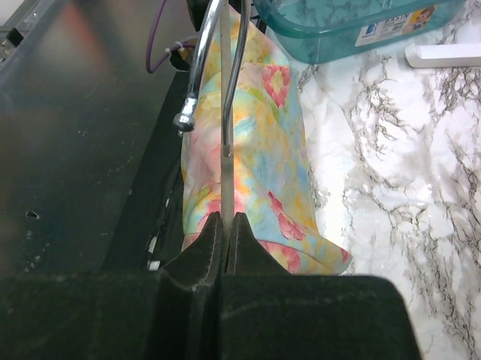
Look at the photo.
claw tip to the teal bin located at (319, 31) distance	387 millimetres
